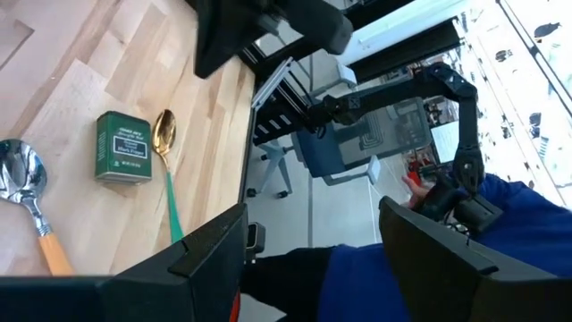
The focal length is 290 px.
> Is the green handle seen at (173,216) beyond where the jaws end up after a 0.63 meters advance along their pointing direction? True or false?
False
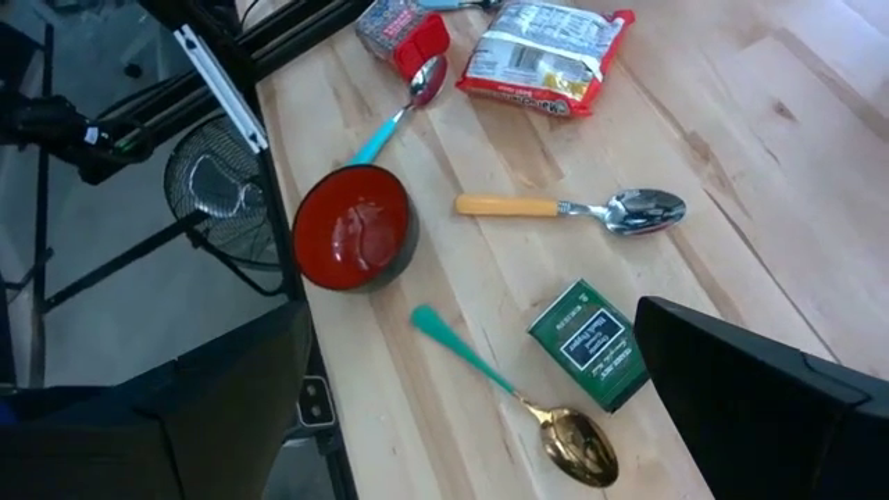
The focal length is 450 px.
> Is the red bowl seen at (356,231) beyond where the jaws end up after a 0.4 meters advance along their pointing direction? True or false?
False
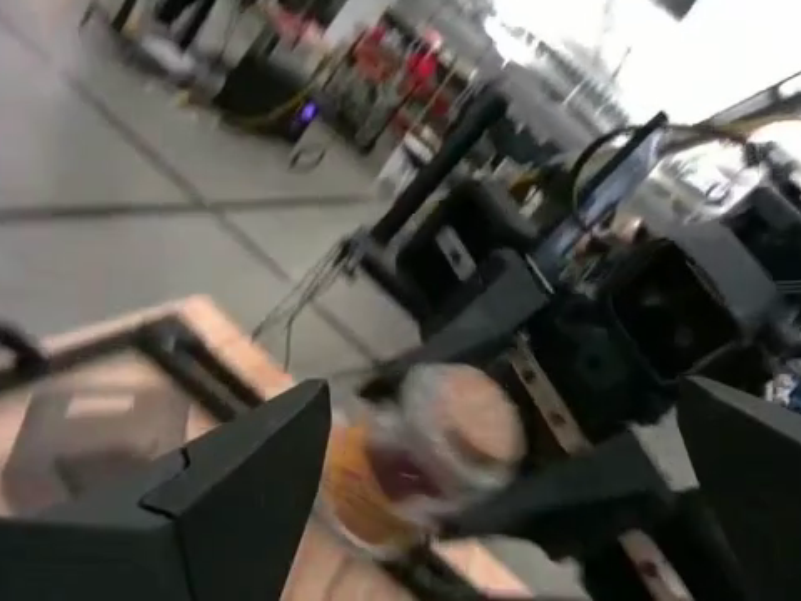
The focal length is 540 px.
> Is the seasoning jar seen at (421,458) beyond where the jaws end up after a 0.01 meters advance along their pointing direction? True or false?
True
